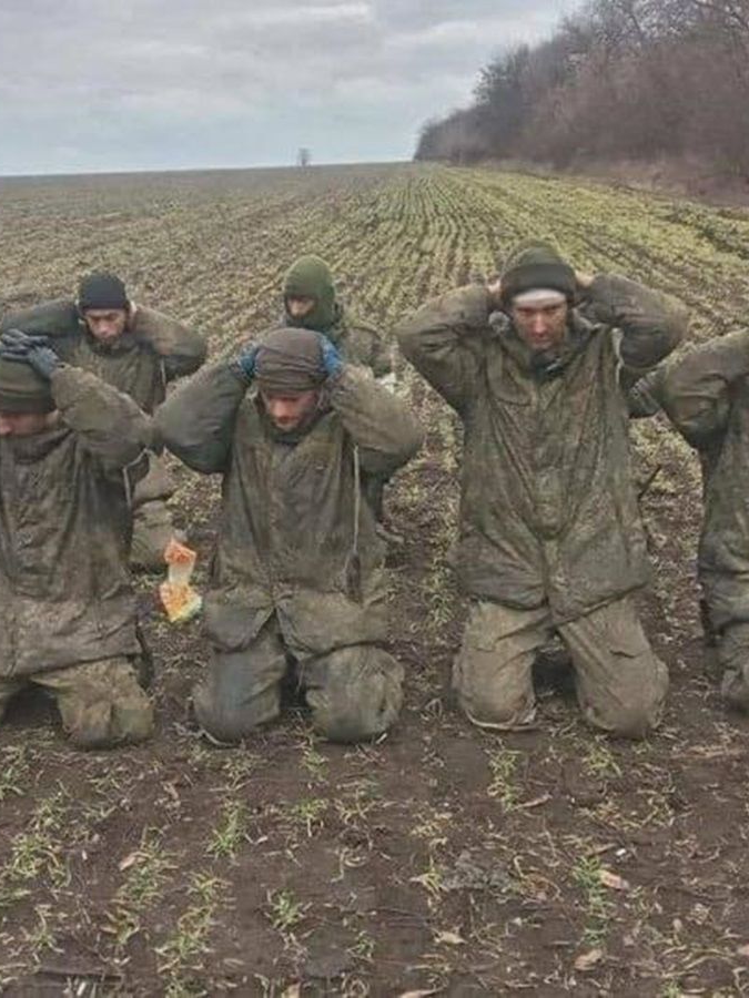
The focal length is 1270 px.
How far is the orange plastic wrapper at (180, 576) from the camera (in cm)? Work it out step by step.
Opposite edges: (172, 539), (182, 622)
Actual size ~ 37.7 cm
Apparent size = sqrt((182 - 172)**2 + (622 - 539)**2) = 84 px
Distance = focal length * actual size / apparent size = 1270 * 37.7 / 84 = 570.0 cm
